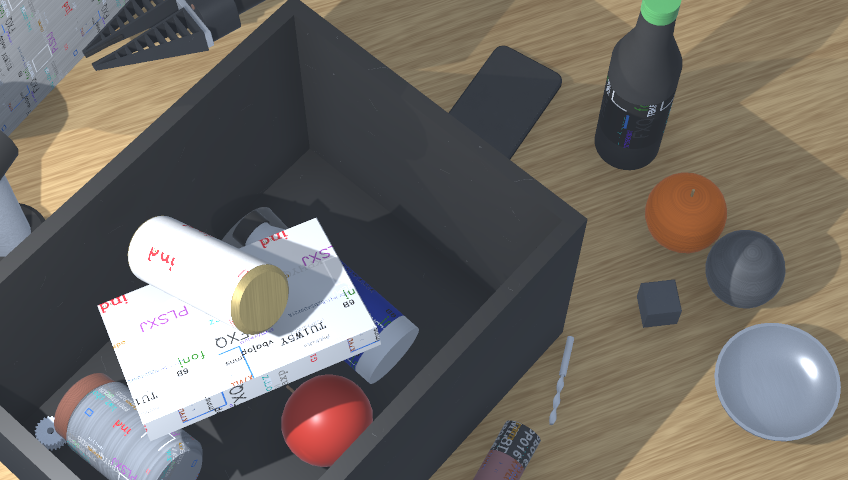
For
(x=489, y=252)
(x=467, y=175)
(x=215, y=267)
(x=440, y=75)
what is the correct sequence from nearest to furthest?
(x=215, y=267) → (x=467, y=175) → (x=489, y=252) → (x=440, y=75)

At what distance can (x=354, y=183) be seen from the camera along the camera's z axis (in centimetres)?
144.5

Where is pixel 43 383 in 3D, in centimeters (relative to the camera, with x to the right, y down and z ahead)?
(-31.5, 11.9, 132.7)

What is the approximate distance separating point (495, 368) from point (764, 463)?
0.254 metres

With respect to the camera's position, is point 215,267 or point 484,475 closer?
point 215,267

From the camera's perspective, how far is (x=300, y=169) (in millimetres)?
1452

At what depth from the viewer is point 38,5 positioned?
1.390m

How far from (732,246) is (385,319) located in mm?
311

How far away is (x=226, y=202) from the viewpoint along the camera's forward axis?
4.561ft

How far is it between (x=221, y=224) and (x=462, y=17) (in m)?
0.315

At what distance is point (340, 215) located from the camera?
1.432m

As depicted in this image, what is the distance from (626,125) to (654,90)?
63 mm

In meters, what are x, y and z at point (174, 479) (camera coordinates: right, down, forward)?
(-0.194, 0.186, 1.244)

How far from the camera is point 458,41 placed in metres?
1.516

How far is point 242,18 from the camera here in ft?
5.005

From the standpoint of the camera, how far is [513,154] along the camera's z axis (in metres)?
1.460

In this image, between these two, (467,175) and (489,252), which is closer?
(467,175)
